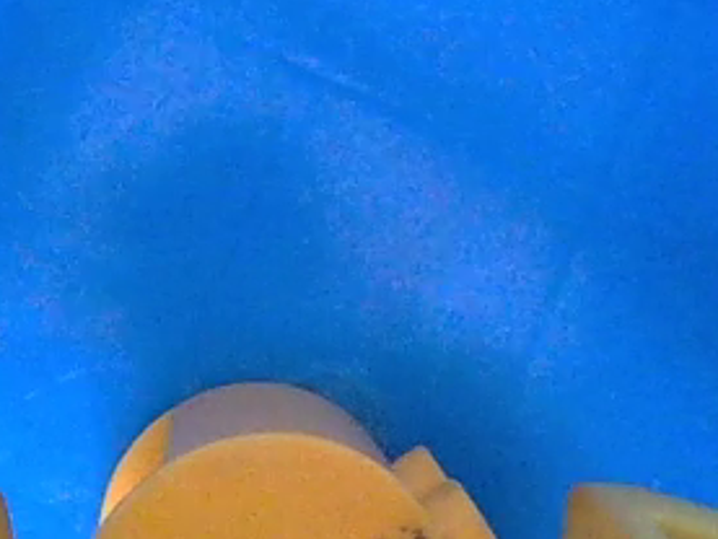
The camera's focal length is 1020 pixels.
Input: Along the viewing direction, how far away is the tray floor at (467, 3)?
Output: From the viewpoint of this photo, the tray floor at (467, 3) is 5.3 inches away.
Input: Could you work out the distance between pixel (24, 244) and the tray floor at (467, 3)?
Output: The distance of pixel (24, 244) from the tray floor at (467, 3) is about 2.6 inches.
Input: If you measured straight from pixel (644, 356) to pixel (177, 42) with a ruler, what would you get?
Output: Between pixel (644, 356) and pixel (177, 42), the distance is 2.9 inches.
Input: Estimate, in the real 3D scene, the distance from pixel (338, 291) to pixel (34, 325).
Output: The 3D distance between pixel (338, 291) and pixel (34, 325) comes to 1.6 inches.
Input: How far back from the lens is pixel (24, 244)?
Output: From the viewpoint of this photo, pixel (24, 244) is 5.1 inches away.
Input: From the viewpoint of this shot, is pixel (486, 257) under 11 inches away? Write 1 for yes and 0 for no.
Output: 1
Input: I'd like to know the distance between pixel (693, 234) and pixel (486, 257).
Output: Pixel (693, 234) and pixel (486, 257) sit about 1.1 inches from each other.
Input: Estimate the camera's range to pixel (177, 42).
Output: Looking through the camera, pixel (177, 42) is about 5.1 inches away.
